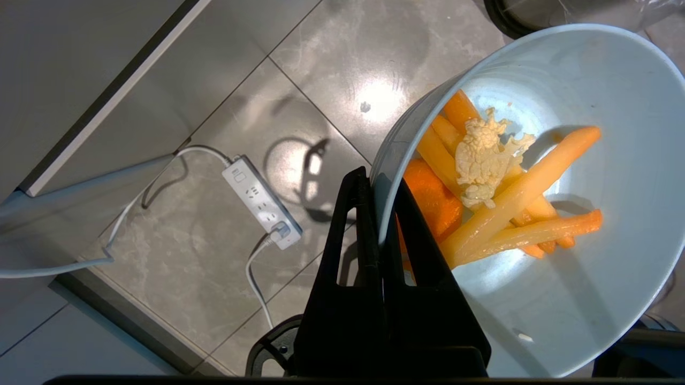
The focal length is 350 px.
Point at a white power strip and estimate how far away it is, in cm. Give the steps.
Location: (260, 201)
Opposite edges: (232, 163), (293, 243)
Apparent size = √((293 − 232)² + (243 − 163)²) = 101 px
True size ≈ 20.9 cm
Depth = focal length × true size ÷ apparent size = 350 × 20.9 ÷ 101 = 72.4 cm
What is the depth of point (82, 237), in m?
0.572
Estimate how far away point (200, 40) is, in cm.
32.8
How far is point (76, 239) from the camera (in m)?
0.553
